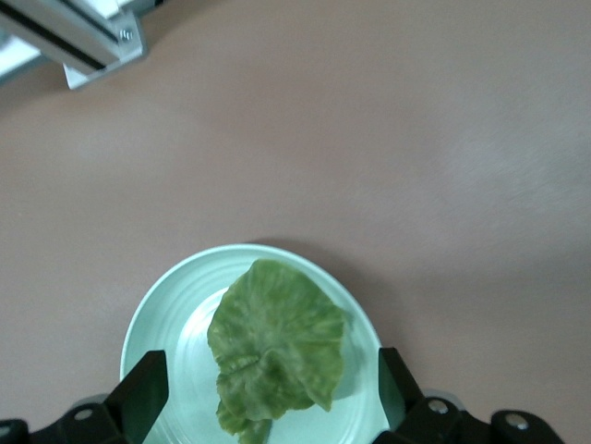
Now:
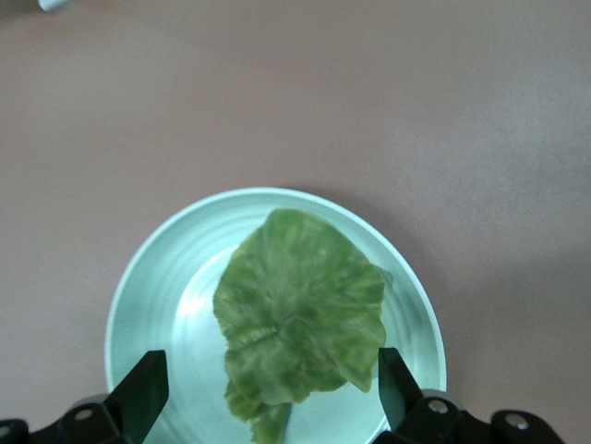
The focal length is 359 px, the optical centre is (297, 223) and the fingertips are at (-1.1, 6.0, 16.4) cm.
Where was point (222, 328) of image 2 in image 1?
[214, 356]
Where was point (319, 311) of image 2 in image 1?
[291, 345]
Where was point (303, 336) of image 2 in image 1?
[279, 365]
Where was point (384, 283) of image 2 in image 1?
[344, 322]
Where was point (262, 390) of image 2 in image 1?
[247, 409]
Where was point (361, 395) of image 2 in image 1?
[326, 413]
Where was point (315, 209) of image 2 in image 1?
[288, 261]
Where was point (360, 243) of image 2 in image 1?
[325, 289]
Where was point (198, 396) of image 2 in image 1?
[195, 412]
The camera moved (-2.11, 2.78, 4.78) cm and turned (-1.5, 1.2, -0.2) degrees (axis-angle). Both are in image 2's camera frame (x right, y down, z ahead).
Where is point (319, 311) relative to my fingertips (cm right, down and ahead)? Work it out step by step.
Match in image 1: (291, 345)
Lens distortion: small
With the camera's turn undone = (291, 345) rotated by (1.5, -1.2, 0.2) degrees = (283, 335)
Parallax in x = 283 - 319 = -36 px
Pixels from centre = 283 - 297 = -14 px
Depth = (focal length × move right - pixels from centre × move ahead) / parallax = (359 × (-2.11) - (-14) × 4.78) / (-36) = (-757.49 - (-66.92)) / (-36) = -690.57 / (-36) = 19.2 cm
Right of the camera = (x - centre x) × depth / focal length = (319 - 297) × 19.2 / 359 = 1.2 cm
Down from the camera = (y - centre y) × depth / focal length = (311 - 223) × 19.2 / 359 = 4.7 cm
From the fingertips = (right, down, depth) - fingertips = (1.2, 4.7, 19.2) - (-1.1, 6.0, 16.4) = (2.3, -1.3, 2.8) cm
Between the fingers? no
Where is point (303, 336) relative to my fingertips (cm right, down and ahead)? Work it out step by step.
Match in image 1: (279, 365)
Lens distortion: small
With the camera's turn undone = (279, 365) rotated by (1.5, -1.2, 0.2) degrees = (271, 354)
Parallax in x = 271 - 303 = -32 px
Pixels from centre = 271 - 297 = -26 px
Depth = (focal length × move right - pixels from centre × move ahead) / parallax = (359 × (-2.11) - (-26) × 4.78) / (-32) = (-757.49 - (-124.28)) / (-32) = -633.21 / (-32) = 19.8 cm
Right of the camera = (x - centre x) × depth / focal length = (303 - 297) × 19.8 / 359 = 0.3 cm
Down from the camera = (y - centre y) × depth / focal length = (336 - 223) × 19.8 / 359 = 6.2 cm
From the fingertips = (right, down, depth) - fingertips = (0.3, 6.2, 19.8) - (-1.1, 6.0, 16.4) = (1.4, 0.2, 3.4) cm
Between the fingers? no
